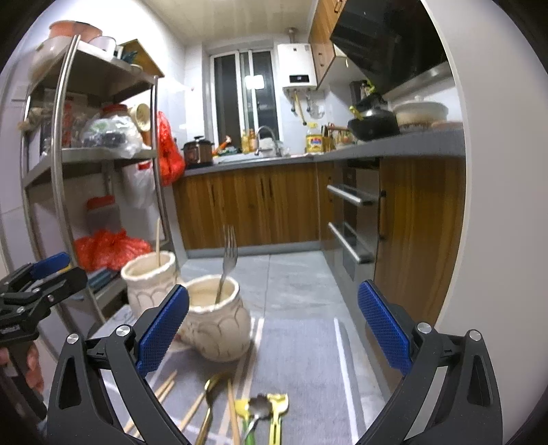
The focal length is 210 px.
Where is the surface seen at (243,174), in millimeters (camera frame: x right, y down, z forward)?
(-249, -407, 1606)

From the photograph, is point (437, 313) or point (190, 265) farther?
point (190, 265)

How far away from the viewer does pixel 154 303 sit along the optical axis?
0.216 meters

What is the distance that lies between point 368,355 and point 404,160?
710mm

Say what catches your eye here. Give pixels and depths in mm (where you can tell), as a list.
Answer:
- gold spoon [210,404]
- holder [216,325]: 213 mm

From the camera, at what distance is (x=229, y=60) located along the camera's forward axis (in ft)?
6.181

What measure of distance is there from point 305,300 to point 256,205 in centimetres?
84.7

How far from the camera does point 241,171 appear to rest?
5.250 feet

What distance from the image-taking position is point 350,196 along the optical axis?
734 millimetres

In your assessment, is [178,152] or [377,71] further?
[178,152]

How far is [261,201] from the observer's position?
166.5 cm

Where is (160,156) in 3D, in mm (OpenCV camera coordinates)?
(-823, -502, 1307)

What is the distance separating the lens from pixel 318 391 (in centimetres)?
18.1

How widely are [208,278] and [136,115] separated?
133.7 centimetres

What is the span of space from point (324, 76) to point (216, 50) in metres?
1.384

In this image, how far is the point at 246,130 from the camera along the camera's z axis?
213.8cm

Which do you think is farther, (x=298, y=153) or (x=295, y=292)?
(x=298, y=153)

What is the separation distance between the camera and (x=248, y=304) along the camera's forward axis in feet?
3.842
